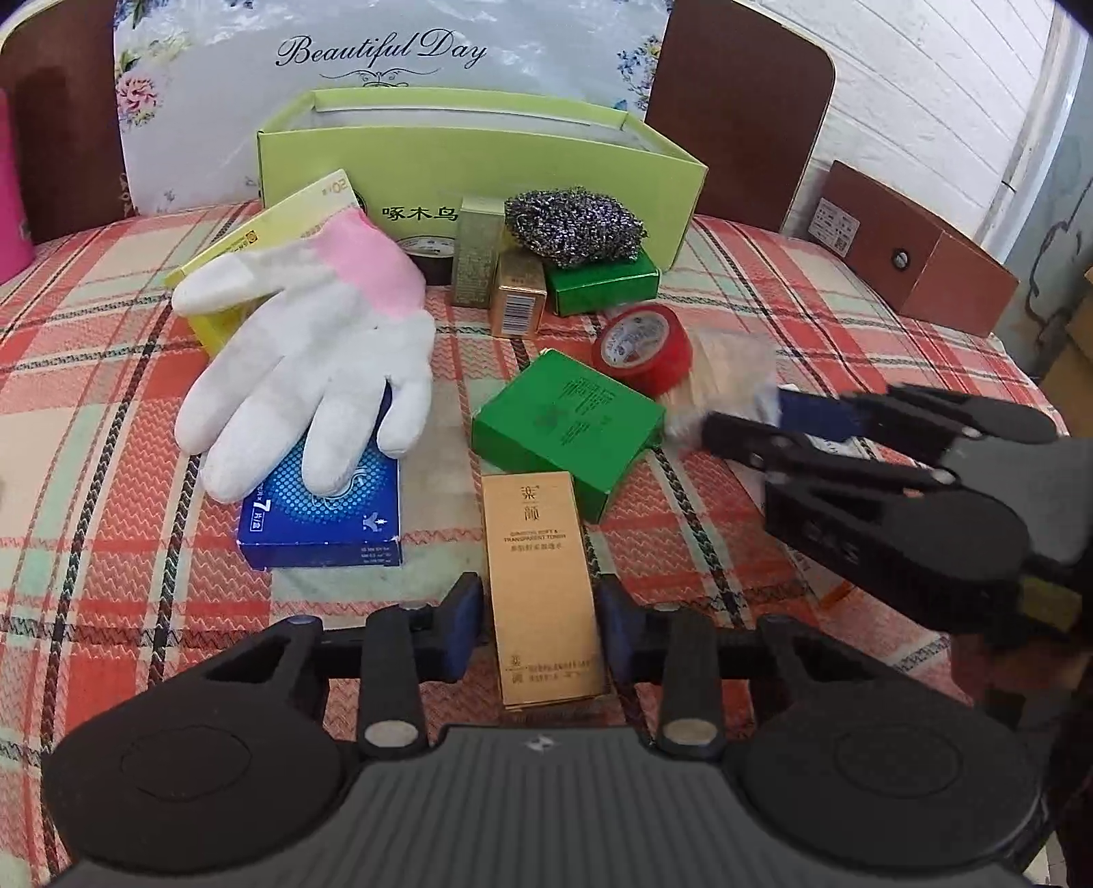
Q1. Okay, the yellow box @ 274,225 versus the brown box @ 916,252: which one's closer to the camera?
[A] the brown box
[B] the yellow box
A1. [B] the yellow box

Q2. how wide would u say the tall gold box @ 540,581 is
A2. 0.029 m

Q3. Depth check: which is nearer the camera, the steel scourer or the tall gold box @ 540,581?
[A] the steel scourer
[B] the tall gold box
A3. [B] the tall gold box

Q4. Please identify which of the open lime-green carton and the green box @ 568,426 is nearest the camera.
[A] the green box
[B] the open lime-green carton
A4. [A] the green box

